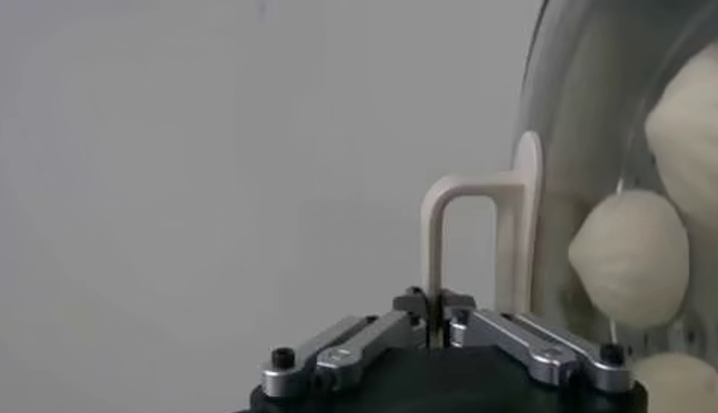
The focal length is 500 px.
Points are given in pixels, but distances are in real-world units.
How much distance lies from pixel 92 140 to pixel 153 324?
22.1cm

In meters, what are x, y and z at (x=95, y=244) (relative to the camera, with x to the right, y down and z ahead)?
(-0.300, 0.043, 0.599)

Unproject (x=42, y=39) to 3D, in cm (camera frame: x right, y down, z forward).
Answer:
(-34.2, -18.2, 56.2)

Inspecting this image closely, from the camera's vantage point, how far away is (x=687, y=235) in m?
0.242

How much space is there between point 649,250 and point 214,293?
1.561 ft

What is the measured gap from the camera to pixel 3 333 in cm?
62.9

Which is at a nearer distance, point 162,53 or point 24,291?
point 162,53

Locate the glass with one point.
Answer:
[605,68]

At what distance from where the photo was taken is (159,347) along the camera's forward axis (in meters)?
0.613

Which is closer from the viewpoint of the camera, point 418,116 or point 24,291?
point 418,116

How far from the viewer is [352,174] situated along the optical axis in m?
0.543

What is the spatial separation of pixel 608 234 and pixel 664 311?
0.157 feet

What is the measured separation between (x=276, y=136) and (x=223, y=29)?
0.125 meters

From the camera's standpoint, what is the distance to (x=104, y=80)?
56.2cm

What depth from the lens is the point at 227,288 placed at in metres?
0.590

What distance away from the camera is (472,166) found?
1.732 ft

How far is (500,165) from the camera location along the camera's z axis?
0.524 metres
